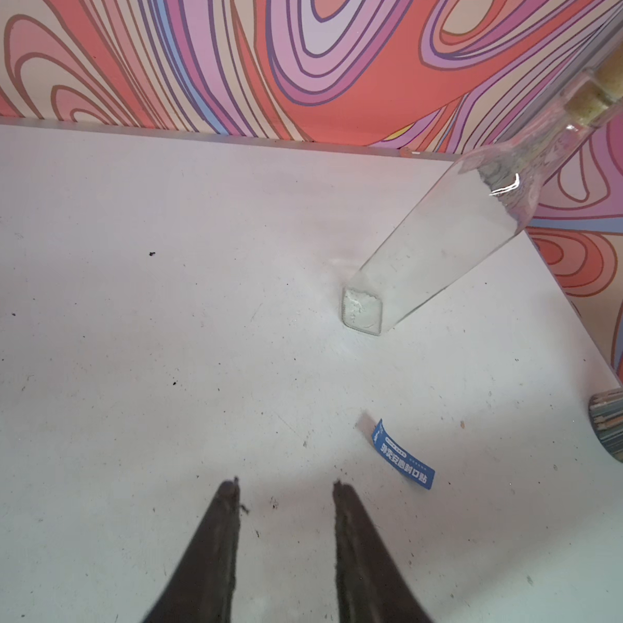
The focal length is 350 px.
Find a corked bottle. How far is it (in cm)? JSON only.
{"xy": [475, 211], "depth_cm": 24.4}
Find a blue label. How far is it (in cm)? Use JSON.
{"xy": [409, 465], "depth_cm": 33.3}
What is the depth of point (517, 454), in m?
0.386
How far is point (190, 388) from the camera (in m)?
0.304
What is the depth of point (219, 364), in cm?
32.1
